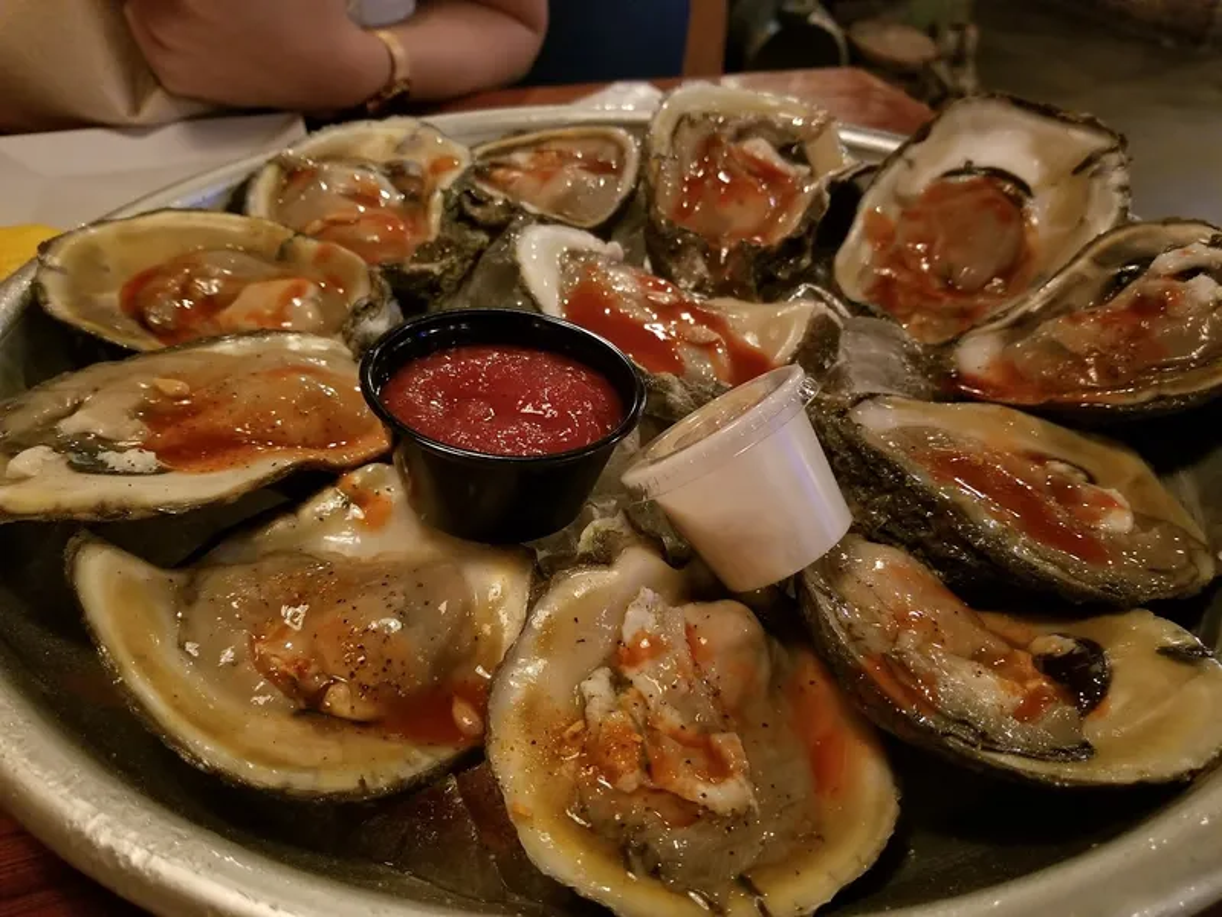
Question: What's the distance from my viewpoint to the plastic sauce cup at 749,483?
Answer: 11.3 in.

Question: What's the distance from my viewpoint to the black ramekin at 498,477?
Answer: 11.7 in.

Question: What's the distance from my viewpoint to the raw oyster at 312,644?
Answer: 11.2 in.

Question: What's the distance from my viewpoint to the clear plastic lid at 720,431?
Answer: 11.2 in.

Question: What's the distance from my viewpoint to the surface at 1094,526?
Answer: 12.8 in.

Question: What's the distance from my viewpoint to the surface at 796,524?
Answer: 11.5 in.

